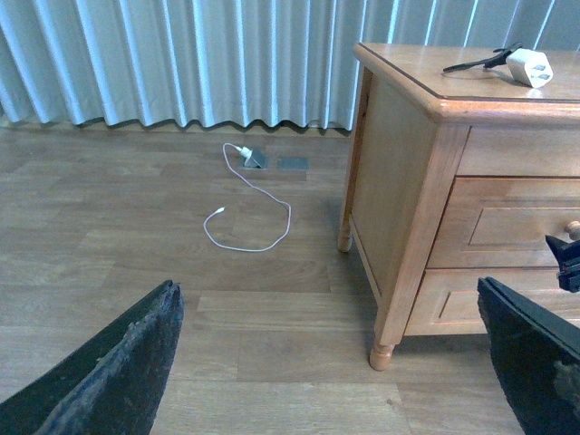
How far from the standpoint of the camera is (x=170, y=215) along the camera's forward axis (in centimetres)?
115.4

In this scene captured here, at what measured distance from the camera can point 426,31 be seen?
5.070 feet

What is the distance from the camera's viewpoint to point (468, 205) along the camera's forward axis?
0.472m

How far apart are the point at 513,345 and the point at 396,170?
19.34 inches

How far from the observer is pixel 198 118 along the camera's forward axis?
1.815 metres

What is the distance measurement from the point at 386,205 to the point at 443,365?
353 millimetres

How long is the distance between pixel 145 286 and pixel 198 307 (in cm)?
15.7

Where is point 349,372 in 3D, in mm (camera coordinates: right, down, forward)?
(115, 288, 693)

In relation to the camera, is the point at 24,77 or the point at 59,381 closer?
the point at 59,381

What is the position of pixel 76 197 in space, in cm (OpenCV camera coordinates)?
(-73.8, -8.8, 124.2)

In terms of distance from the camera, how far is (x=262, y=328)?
78.0 cm

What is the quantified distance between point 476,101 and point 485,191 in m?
0.130

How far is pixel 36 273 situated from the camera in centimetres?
91.0

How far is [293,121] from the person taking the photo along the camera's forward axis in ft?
6.035

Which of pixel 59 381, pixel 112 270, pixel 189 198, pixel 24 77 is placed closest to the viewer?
pixel 59 381

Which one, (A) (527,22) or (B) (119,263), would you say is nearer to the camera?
(B) (119,263)

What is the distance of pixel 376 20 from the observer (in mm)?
1552
